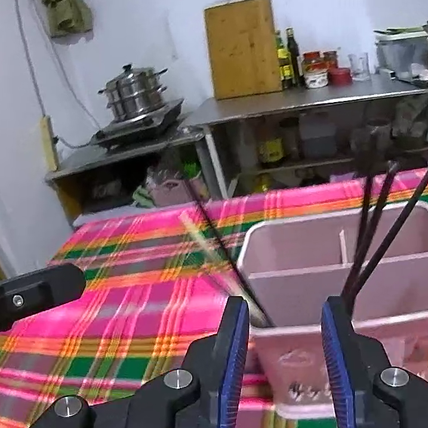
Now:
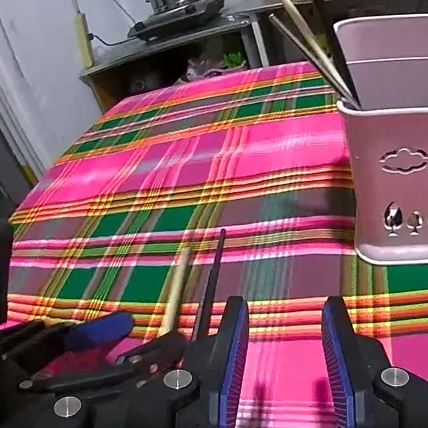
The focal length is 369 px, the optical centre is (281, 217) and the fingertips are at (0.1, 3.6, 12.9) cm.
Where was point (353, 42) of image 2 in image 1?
[266, 244]
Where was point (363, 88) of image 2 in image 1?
[269, 296]
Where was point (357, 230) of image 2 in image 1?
[274, 394]
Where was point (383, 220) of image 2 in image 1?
[289, 392]
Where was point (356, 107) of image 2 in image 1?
[259, 320]
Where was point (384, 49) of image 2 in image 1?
[287, 258]
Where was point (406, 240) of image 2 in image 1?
[310, 402]
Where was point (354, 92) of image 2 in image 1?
[258, 304]
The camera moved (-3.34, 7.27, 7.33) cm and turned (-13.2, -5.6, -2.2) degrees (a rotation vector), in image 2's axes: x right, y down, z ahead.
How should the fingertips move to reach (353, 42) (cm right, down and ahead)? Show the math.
Same point in image 1: (266, 244)
Lens distortion: too large to triangulate
Estimated depth ≈ 23.2 cm
Right of the camera ≈ 5.0 cm
Down from the camera ≈ -12.2 cm
From the fingertips = (right, down, depth) − fingertips = (5.0, -12.2, 23.2) − (0.1, 3.6, 12.9) = (4.9, -15.8, 10.3) cm
Between the fingers? no
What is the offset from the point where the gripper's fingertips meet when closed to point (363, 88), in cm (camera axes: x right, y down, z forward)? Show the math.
Same point in image 1: (269, 296)
Lens distortion: too large to triangulate
Estimated depth ≈ 20.8 cm
Right of the camera ≈ 4.9 cm
Down from the camera ≈ -7.8 cm
From the fingertips = (right, down, depth) − fingertips = (4.9, -7.8, 20.8) − (0.1, 3.6, 12.9) = (4.8, -11.4, 7.9) cm
Between the fingers? no
